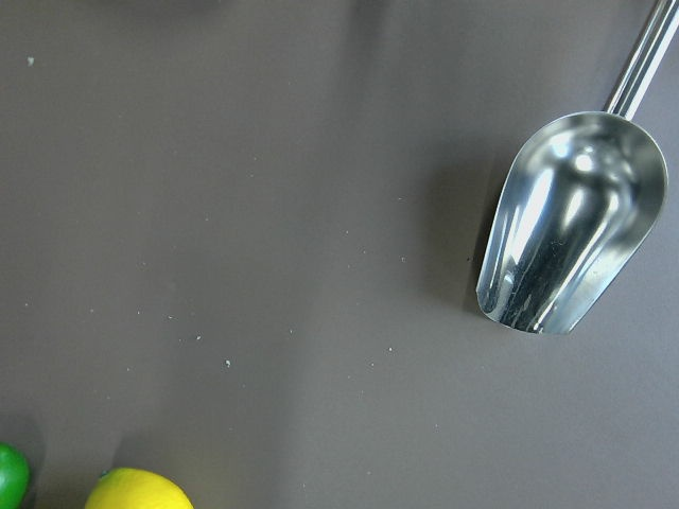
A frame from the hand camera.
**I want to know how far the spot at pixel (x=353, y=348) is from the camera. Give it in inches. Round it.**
13

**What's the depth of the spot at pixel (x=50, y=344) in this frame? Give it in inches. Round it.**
13

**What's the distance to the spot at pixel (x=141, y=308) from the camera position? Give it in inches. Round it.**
13

